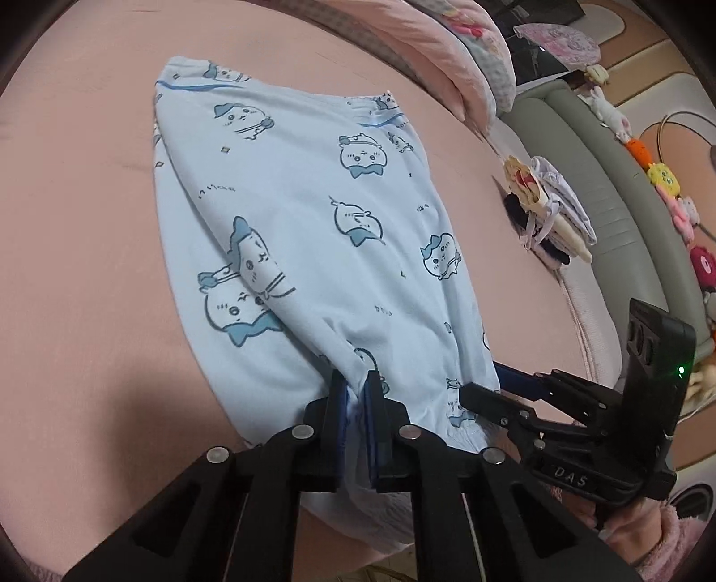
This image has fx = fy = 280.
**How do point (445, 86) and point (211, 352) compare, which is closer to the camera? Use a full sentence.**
Comparing point (445, 86) and point (211, 352), the smaller distance from the camera belongs to point (211, 352).

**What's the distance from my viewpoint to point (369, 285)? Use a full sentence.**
The camera sees point (369, 285) at a depth of 0.158 metres.

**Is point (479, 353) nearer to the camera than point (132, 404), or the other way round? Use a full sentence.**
Looking at point (132, 404) and point (479, 353), what sits nearer the lens is point (132, 404).

